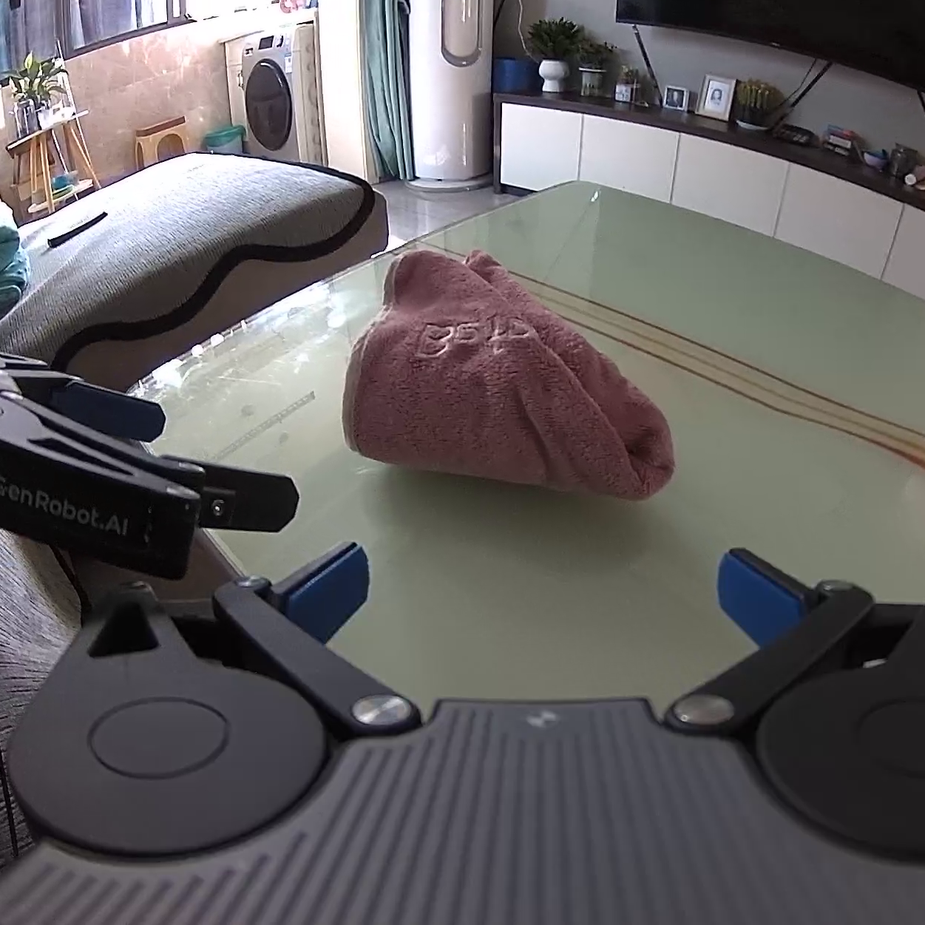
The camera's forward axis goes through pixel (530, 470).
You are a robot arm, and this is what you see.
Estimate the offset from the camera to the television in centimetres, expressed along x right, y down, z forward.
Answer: (103.8, -125.4, 111.8)
